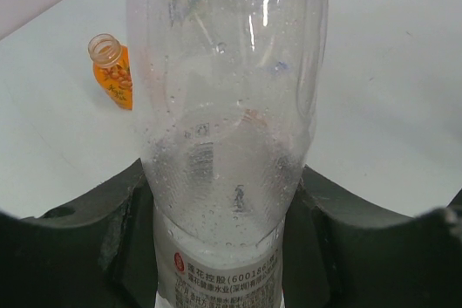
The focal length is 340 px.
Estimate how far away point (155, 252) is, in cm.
10.7
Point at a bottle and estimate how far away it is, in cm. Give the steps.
Location: (109, 55)
Edge pixels: (94, 74), (129, 69)
Size in the image = √((129 - 94)² + (74 - 69)²) = 35 px
Physical size ≈ 4.8 cm
Depth = focal length × physical size / size in the image = 340 × 4.8 / 35 = 46.6 cm
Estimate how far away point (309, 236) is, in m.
0.08
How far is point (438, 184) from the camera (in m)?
0.40
